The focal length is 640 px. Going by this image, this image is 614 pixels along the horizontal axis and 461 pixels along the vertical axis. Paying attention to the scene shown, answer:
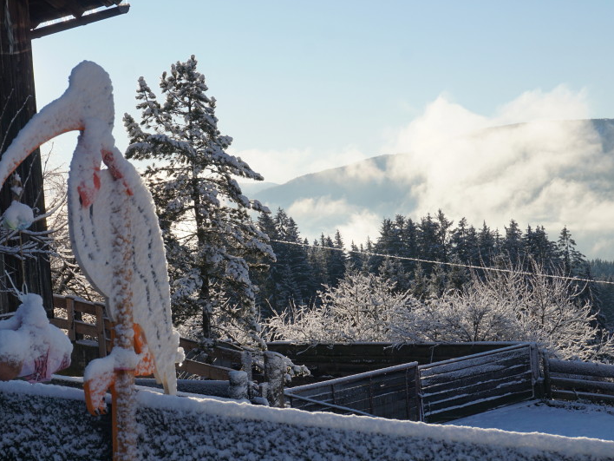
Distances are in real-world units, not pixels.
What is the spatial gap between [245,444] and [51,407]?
95 cm

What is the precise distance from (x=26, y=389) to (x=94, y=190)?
3.49 ft

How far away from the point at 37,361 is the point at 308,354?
46.2ft

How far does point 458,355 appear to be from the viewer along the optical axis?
572 inches

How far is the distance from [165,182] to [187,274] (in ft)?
7.11

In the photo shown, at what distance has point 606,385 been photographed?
1249 centimetres

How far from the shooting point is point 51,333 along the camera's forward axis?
276 centimetres

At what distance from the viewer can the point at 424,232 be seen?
5958 cm

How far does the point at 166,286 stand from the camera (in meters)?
2.68

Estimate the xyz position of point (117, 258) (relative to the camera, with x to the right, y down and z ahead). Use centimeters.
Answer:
(-76, 11, 252)

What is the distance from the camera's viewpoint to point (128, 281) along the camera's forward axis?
253 cm

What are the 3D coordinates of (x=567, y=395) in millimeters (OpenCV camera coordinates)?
(5254, 3326, 13071)

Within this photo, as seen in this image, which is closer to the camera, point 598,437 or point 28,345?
point 28,345

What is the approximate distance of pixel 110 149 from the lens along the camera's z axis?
2.53 m

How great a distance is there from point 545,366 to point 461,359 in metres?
1.85

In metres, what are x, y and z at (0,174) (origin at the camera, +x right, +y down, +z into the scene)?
(-1.15, -0.21, 2.36)

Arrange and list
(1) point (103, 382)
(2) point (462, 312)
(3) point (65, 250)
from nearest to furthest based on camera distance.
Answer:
(1) point (103, 382) < (3) point (65, 250) < (2) point (462, 312)

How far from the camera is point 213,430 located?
2.47 meters

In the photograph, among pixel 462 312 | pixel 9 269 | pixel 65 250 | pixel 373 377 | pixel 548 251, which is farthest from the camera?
pixel 548 251

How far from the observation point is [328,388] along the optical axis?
10.8 metres

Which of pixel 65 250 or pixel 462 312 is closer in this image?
pixel 65 250

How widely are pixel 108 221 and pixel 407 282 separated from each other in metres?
43.6

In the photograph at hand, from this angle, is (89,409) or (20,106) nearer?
(89,409)
